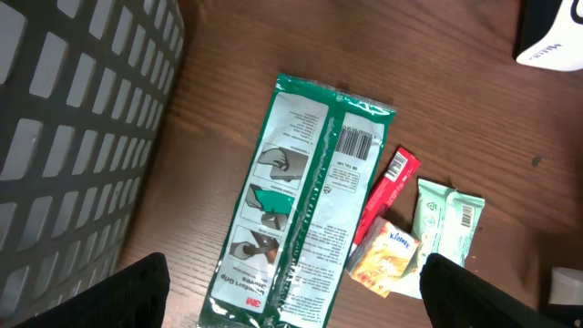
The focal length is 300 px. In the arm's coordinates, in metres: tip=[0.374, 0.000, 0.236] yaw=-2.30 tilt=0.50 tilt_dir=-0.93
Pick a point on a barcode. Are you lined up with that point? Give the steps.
Barcode: at (355, 141)
Going straight down, the gripper lands at: (269, 202)
Offset right in the picture ≈ 0.094 m
Offset up in the picture ≈ 0.068 m
Picture right, in the arm's axes = (cos(yaw), sin(yaw)) = (cos(-2.30), sin(-2.30)) = (-0.666, -0.746)
Picture up, in the arm's axes = (-sin(yaw), cos(yaw)) = (0.746, -0.666)
Move = offset right * picture right + offset up * picture up = 0.094 * (-0.666, -0.746) + 0.068 * (0.746, -0.666) = (-0.012, -0.115) m
Goal = tip + move = (0.374, 0.000) + (-0.012, -0.115) = (0.362, -0.115) m
Distance to move = sqrt((-0.012)^2 + (-0.115)^2) = 0.116 m
Lined up (within 0.02 m)? 0.116 >= 0.02, so no
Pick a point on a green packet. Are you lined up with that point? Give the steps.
Green packet: at (322, 137)
Going straight down, the gripper lands at: (269, 202)
Offset right in the picture ≈ 0.057 m
Offset up in the picture ≈ 0.073 m
Picture right, in the arm's axes = (cos(yaw), sin(yaw)) = (cos(-2.30), sin(-2.30)) = (-0.666, -0.746)
Picture up, in the arm's axes = (-sin(yaw), cos(yaw)) = (0.746, -0.666)
Move = offset right * picture right + offset up * picture up = 0.057 * (-0.666, -0.746) + 0.073 * (0.746, -0.666) = (0.016, -0.091) m
Goal = tip + move = (0.374, 0.000) + (0.016, -0.091) = (0.390, -0.091) m
Distance to move = sqrt(0.016^2 + (-0.091)^2) = 0.092 m
Lined up (within 0.02 m)? 0.092 >= 0.02, so no
